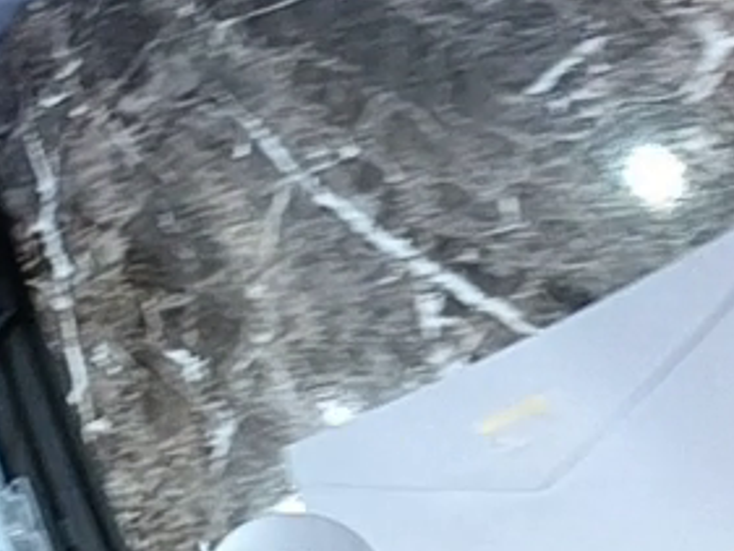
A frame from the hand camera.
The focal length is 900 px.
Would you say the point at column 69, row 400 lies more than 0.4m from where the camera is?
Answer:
yes
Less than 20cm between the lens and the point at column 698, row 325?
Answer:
no
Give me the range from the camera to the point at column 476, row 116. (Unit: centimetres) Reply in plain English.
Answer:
In this image, the depth of the point at column 476, row 116 is roughly 39.5cm.
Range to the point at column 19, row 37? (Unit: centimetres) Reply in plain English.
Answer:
The camera is separated from the point at column 19, row 37 by 64.7cm.
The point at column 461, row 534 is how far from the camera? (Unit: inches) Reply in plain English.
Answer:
The point at column 461, row 534 has a depth from the camera of 13.6in.
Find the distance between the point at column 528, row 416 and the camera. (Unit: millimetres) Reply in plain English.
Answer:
The estimated depth of the point at column 528, row 416 from the camera is 344mm.
